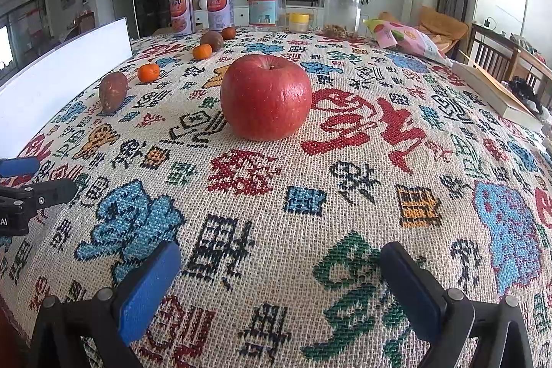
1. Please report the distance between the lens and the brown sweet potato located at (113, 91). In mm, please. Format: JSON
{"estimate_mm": 204}
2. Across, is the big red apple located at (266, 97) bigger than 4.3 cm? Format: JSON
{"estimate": true}
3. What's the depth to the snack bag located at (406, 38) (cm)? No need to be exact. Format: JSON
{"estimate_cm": 38}
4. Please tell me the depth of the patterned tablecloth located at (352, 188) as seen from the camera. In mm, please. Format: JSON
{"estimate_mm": 141}
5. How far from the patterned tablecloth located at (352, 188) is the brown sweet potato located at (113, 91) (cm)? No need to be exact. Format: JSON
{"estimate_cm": 26}
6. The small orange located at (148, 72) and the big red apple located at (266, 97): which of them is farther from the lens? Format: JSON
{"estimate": "small orange"}
